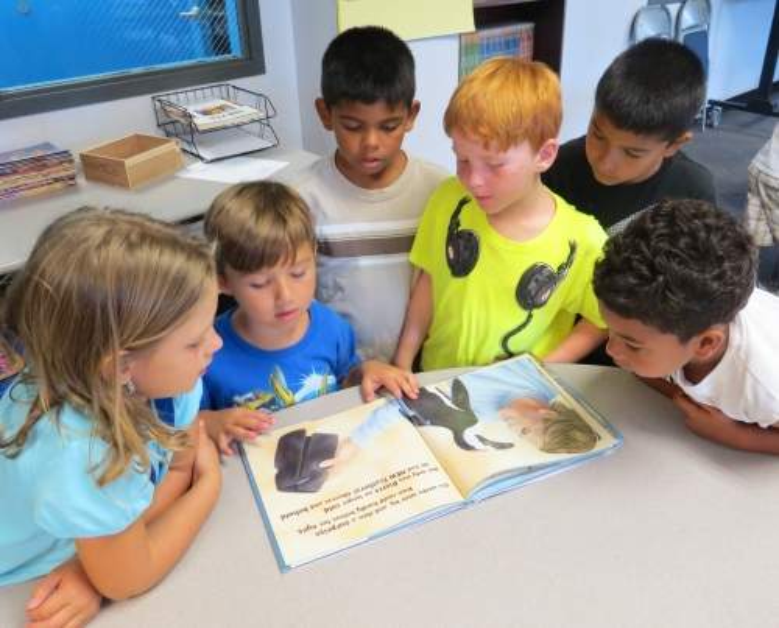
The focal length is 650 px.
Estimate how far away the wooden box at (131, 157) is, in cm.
183.9
